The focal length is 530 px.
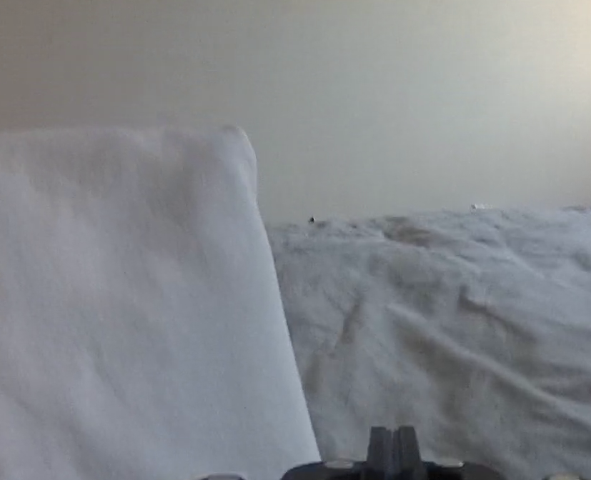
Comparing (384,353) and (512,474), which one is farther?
(384,353)

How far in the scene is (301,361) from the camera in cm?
33.9

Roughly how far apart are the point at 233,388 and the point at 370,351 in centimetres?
18.3

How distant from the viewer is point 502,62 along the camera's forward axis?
1493 millimetres

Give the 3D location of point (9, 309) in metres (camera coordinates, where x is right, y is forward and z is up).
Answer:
(-0.090, 0.149, -0.018)

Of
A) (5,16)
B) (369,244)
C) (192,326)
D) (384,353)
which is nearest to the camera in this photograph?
(192,326)

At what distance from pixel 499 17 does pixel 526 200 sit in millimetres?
603

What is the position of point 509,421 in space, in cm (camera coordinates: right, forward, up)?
(11.2, 25.6, -9.6)

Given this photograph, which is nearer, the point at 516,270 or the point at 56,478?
the point at 56,478

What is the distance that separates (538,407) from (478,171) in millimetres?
1370

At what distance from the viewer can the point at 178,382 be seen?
17.2 centimetres

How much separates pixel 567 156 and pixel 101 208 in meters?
1.79

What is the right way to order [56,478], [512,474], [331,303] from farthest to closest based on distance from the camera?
[331,303]
[512,474]
[56,478]

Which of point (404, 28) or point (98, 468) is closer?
point (98, 468)

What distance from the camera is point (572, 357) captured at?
317 millimetres

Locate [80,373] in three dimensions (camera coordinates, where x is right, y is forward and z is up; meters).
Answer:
(-0.068, 0.154, -0.039)

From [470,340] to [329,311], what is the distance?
0.371 feet

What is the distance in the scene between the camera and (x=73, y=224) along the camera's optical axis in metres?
0.18

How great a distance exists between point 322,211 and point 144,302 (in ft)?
4.04

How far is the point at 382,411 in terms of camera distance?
0.28 meters

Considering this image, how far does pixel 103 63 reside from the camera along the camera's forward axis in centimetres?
113.5

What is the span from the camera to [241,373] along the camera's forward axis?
0.19 meters

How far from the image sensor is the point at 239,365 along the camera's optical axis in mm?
189
